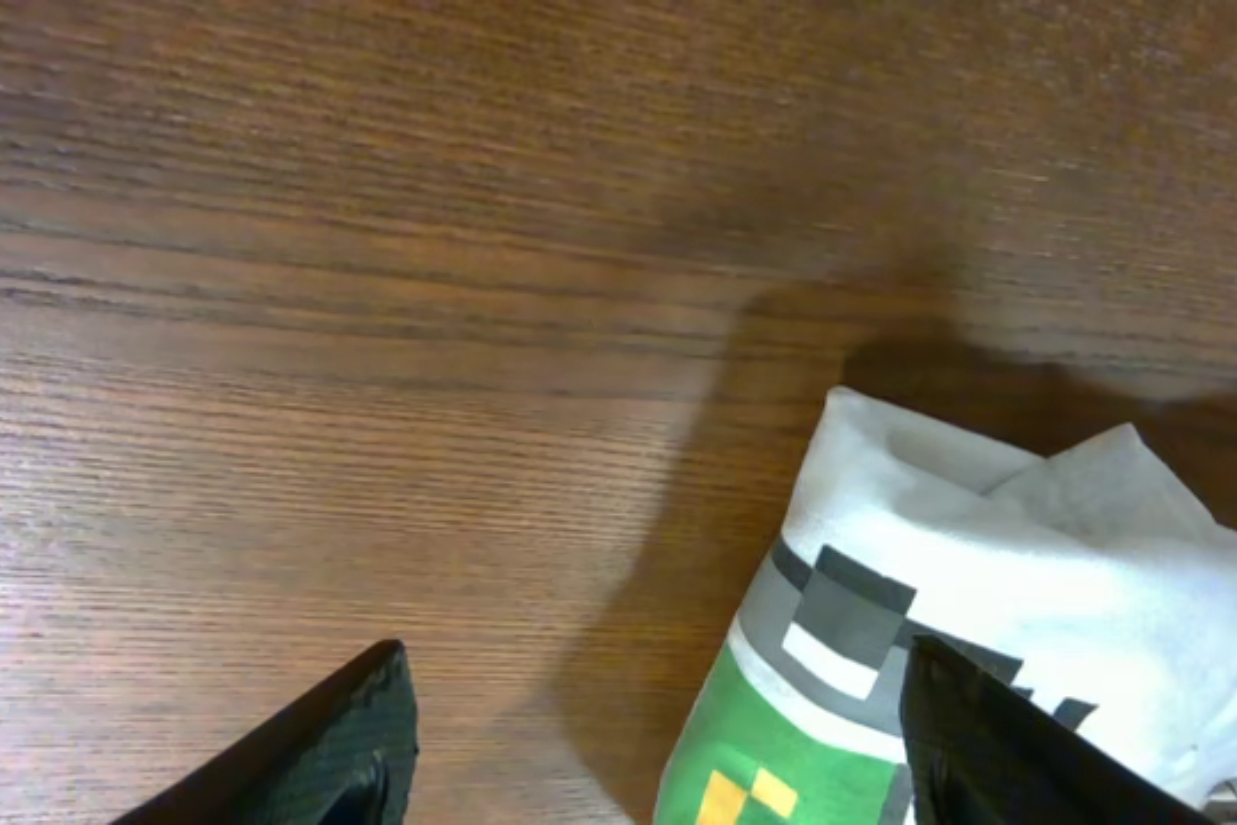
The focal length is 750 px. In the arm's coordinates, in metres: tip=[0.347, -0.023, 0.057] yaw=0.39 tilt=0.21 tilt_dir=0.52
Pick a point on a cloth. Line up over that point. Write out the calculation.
Cloth: at (1194, 640)
Going straight down, the gripper lands at: (594, 440)
Error right in the picture ≈ 0.120 m
Error up in the picture ≈ -0.036 m
Picture right, in the arm's axes = (cos(yaw), sin(yaw)) = (cos(0.39), sin(0.39)) = (0.925, 0.380)
Picture up, in the arm's axes = (-sin(yaw), cos(yaw)) = (-0.380, 0.925)
Move = error right × picture right + error up × picture up = 0.120 × (0.925, 0.380) + (-0.036) × (-0.380, 0.925) = (0.125, 0.012) m
Target = tip + move = (0.347, -0.023) + (0.125, 0.012) = (0.472, -0.011) m
Length of the move = √(0.125² + 0.012²) = 0.126 m
Lined up to begin with (within 0.02 m)? 0.126 ≥ 0.02, so no
